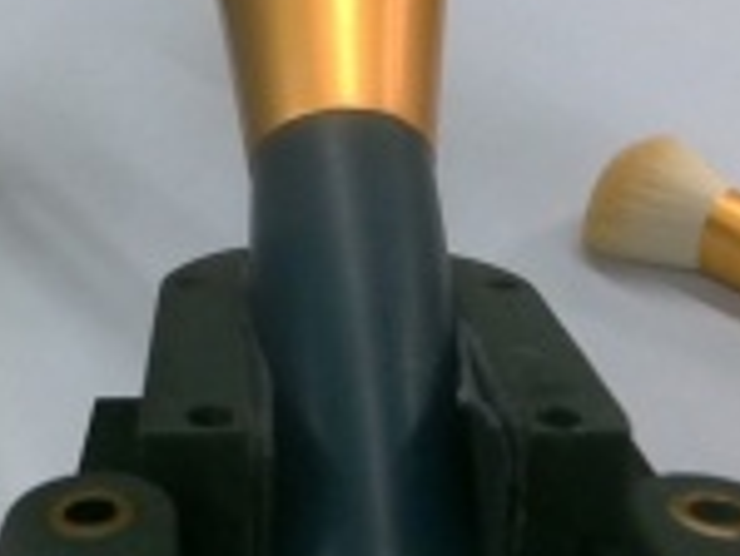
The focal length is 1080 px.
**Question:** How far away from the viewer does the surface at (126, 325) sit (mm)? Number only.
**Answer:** 264

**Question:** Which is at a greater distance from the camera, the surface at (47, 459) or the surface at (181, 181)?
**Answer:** surface at (181, 181)

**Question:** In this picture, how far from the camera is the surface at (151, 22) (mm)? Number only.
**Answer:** 394

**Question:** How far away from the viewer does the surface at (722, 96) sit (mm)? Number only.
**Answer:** 322

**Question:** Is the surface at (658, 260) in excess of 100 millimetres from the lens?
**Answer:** yes

